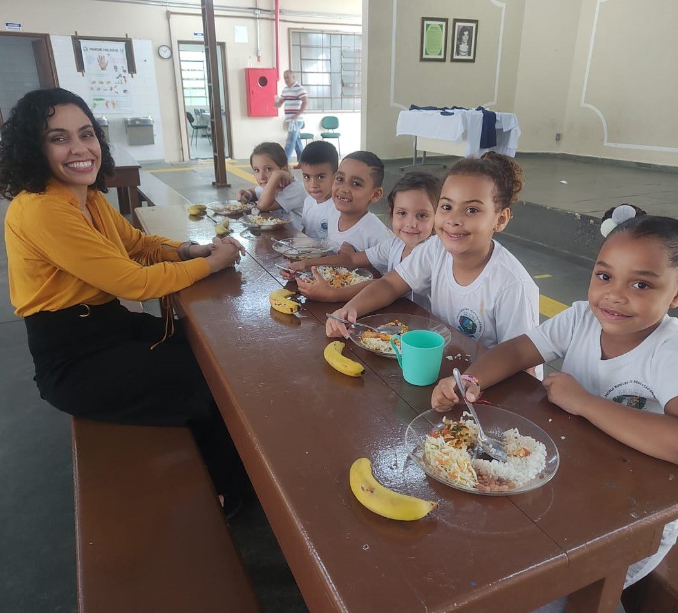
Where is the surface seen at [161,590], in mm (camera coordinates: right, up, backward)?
(-344, -550, -980)

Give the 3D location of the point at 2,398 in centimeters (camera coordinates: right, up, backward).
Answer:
(-166, -46, -250)

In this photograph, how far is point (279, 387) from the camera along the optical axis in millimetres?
1128

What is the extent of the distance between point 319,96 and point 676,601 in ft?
38.8

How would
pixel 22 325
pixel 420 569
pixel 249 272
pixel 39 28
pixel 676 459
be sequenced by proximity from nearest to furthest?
pixel 420 569 → pixel 676 459 → pixel 249 272 → pixel 22 325 → pixel 39 28

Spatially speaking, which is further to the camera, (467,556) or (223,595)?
(223,595)

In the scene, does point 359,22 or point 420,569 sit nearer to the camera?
point 420,569

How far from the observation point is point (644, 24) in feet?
21.4

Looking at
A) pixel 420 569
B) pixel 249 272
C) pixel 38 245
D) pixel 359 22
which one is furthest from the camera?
pixel 359 22

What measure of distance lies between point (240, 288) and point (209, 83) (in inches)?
244

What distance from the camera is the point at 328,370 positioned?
1.20m

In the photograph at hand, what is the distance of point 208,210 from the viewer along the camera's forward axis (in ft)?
10.5

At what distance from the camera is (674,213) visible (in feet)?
13.8

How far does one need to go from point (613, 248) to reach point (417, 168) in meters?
6.29

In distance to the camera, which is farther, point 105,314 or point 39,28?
point 39,28

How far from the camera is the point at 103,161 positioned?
6.76 ft

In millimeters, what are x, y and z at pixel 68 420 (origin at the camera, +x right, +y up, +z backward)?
(-1254, -530, -2344)

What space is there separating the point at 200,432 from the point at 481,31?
8.34 metres

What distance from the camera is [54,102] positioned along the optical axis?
168 cm

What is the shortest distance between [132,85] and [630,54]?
8659 mm

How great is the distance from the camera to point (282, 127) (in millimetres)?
11344

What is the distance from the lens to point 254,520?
178 cm

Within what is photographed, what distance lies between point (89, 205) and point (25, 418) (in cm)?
113
